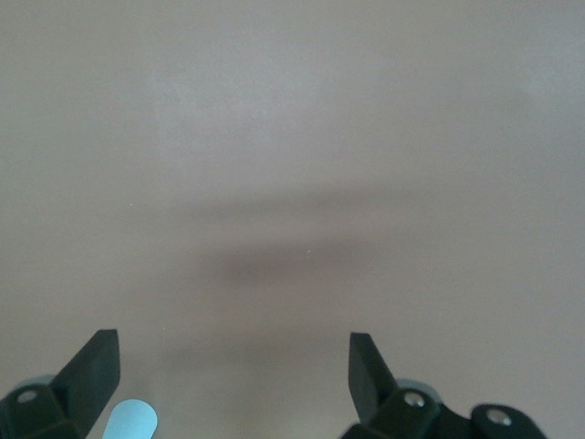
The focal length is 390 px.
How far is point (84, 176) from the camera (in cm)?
57.1
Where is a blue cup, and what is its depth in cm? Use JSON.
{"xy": [131, 422], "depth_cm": 57.7}
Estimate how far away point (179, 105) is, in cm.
55.7
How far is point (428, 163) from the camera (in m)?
0.57
